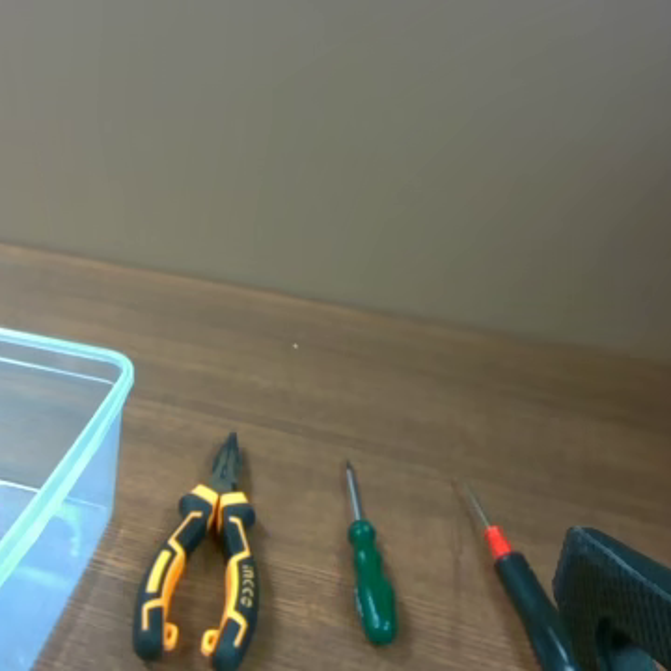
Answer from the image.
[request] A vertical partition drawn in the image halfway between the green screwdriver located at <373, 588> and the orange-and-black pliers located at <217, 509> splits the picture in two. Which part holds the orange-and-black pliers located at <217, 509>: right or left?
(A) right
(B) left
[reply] B
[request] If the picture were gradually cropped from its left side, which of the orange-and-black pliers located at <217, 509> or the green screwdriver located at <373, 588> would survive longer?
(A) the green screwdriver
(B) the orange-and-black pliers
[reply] A
